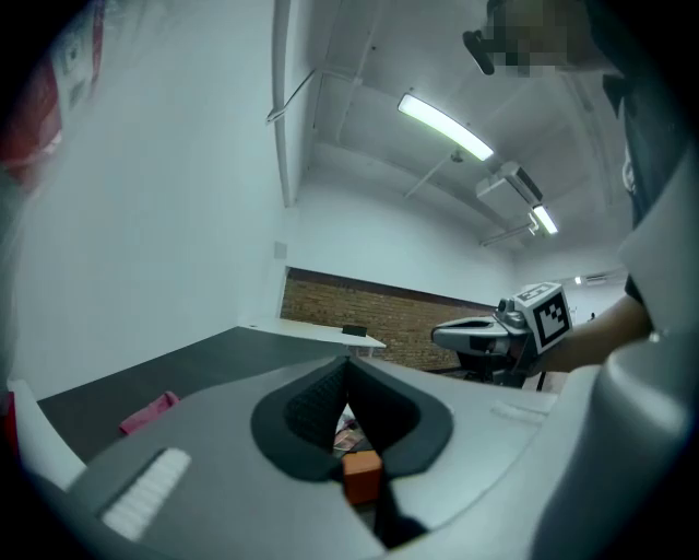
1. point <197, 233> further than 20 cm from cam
yes
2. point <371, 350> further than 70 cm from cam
yes
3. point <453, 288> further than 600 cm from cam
no
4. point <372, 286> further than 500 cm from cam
no
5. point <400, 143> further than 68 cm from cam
yes
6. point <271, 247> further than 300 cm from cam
no
